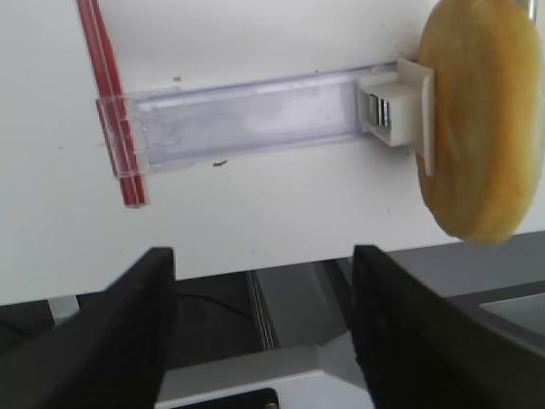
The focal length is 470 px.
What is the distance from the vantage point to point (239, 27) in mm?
210

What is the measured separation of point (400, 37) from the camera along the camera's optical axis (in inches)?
8.64

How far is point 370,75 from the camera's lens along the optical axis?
0.22 meters

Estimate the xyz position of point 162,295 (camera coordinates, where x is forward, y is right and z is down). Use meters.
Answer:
(0.106, -0.024, 0.020)

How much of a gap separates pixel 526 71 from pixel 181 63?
14.0 centimetres

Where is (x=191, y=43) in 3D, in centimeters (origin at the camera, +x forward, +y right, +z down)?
(21.0, -3.6, -7.3)

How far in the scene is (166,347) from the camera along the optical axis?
113mm

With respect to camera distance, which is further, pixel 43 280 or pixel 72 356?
pixel 43 280

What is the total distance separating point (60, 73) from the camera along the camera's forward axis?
0.689 ft

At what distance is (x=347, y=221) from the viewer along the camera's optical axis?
0.26 metres

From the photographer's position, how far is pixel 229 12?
20.7 cm

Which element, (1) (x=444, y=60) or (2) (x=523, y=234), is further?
(2) (x=523, y=234)

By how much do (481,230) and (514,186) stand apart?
22mm

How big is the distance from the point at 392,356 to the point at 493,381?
0.03 meters

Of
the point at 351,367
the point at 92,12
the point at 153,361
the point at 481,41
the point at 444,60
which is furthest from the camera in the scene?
the point at 351,367

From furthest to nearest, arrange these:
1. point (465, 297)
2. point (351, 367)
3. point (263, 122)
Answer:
1. point (465, 297)
2. point (351, 367)
3. point (263, 122)

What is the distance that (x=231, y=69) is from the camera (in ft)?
0.71

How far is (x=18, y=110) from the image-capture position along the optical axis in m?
0.21

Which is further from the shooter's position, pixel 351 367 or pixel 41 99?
pixel 351 367

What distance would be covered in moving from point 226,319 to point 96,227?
96.6 centimetres

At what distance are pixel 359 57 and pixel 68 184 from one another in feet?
0.50

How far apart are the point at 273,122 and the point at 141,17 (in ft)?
0.25

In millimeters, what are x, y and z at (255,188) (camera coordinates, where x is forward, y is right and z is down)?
(244, -8, -8)
